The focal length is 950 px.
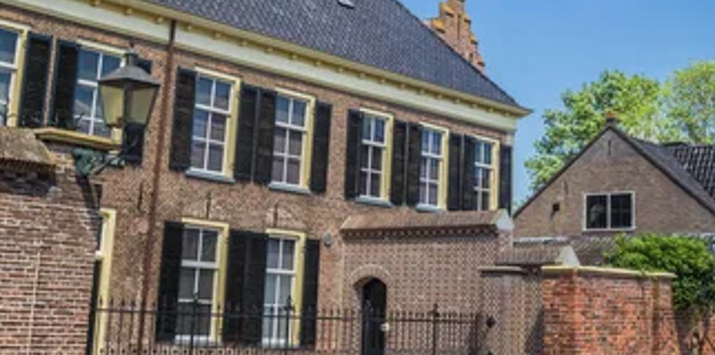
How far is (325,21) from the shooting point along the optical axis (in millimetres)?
24125

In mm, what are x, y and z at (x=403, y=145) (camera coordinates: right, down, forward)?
(1181, -829, 24314)

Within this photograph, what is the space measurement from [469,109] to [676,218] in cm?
726

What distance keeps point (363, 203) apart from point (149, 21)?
682 cm

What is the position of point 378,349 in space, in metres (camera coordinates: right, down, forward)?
(0.49, 3.80, 21.23)

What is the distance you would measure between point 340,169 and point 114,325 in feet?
21.7

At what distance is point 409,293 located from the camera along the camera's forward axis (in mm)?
20337

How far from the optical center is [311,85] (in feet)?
74.4

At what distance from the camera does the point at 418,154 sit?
2463cm

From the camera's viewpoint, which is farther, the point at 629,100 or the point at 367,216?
the point at 629,100

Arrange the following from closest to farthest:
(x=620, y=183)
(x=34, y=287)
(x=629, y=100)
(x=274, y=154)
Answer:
1. (x=34, y=287)
2. (x=274, y=154)
3. (x=620, y=183)
4. (x=629, y=100)

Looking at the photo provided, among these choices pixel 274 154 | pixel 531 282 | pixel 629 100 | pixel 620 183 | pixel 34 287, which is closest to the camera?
pixel 34 287

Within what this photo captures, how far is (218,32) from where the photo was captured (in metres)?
20.9

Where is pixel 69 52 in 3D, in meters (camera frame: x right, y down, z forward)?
(-5.50, -2.43, 18.80)

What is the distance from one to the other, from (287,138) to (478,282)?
6164mm

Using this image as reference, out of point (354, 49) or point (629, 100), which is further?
point (629, 100)

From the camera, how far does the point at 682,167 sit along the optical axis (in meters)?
30.1

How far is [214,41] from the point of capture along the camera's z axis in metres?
20.9

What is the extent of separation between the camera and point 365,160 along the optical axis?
77.9 feet

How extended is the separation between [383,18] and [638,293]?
11656 millimetres

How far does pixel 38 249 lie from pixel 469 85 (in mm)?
17457

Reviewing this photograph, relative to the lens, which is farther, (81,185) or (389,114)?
(389,114)

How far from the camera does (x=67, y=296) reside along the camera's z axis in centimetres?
1042
